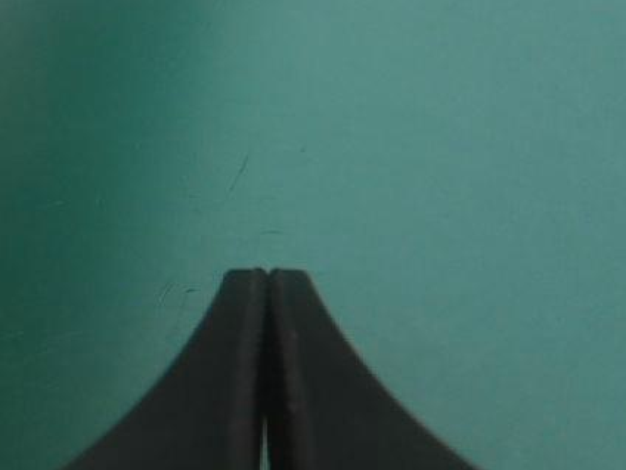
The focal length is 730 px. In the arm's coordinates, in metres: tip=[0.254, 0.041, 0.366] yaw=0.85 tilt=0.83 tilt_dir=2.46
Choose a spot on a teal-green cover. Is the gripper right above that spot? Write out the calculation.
Teal-green cover: pixel (482, 31)
Spot straight below the gripper: (272, 443)
Error right in the picture ≈ 0.135 m
Error up in the picture ≈ 0.251 m
Picture right, in the arm's axes = (cos(yaw), sin(yaw)) = (cos(0.85), sin(0.85)) = (0.660, 0.751)
Picture up, in the arm's axes = (-sin(yaw), cos(yaw)) = (-0.751, 0.660)
Move = error right × picture right + error up × picture up = 0.135 × (0.660, 0.751) + 0.251 × (-0.751, 0.660) = (-0.099, 0.267) m
Goal = tip + move = (0.254, 0.041) + (-0.099, 0.267) = (0.155, 0.308) m
Distance to move = √((-0.099)² + 0.267²) = 0.285 m
Lined up (within 0.02 m)? 0.285 ≥ 0.02, so no
